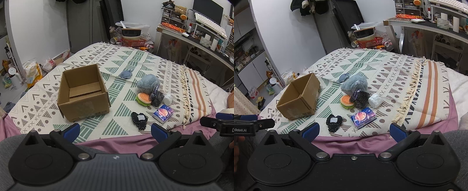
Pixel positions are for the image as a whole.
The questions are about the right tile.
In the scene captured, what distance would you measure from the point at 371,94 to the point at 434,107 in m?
0.245

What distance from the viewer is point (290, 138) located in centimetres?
7.4

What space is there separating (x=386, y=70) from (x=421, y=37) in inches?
21.76

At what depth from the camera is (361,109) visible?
0.397 meters

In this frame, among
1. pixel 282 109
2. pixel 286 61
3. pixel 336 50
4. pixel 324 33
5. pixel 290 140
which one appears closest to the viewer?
pixel 290 140

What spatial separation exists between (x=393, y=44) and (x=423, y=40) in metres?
0.279

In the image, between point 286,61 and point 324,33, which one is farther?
point 324,33

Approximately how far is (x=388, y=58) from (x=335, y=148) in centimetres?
53.2

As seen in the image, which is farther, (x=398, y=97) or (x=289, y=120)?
(x=289, y=120)

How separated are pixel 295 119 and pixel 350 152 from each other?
0.939 ft

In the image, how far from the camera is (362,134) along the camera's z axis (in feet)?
1.027

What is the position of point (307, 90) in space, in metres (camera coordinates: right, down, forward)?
(-0.184, -0.026, 0.402)

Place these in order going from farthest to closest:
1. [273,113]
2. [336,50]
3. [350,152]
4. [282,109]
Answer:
[336,50] → [273,113] → [282,109] → [350,152]

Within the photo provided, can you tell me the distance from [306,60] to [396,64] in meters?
1.513

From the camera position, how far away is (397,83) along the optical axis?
448 mm

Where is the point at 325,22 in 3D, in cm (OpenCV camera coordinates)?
(-44.7, -113.5, 135.5)

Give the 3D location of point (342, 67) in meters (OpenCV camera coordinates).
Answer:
(-0.073, -0.181, 0.650)

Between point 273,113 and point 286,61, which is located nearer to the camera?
point 273,113

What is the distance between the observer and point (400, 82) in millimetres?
449

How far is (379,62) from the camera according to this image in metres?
0.561

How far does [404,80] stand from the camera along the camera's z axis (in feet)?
1.482

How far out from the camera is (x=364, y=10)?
0.928 m

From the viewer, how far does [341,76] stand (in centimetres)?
52.5
